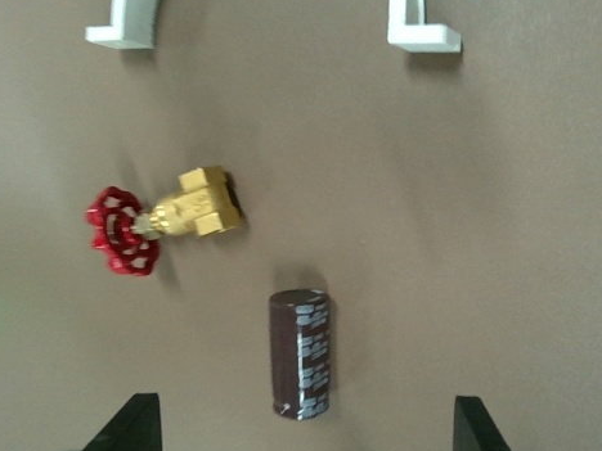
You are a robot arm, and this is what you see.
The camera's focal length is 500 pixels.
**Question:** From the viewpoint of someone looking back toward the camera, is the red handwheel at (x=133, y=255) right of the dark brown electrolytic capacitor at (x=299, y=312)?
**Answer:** Yes.

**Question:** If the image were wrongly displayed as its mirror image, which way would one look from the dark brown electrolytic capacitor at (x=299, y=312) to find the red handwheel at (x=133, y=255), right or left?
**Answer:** Right.

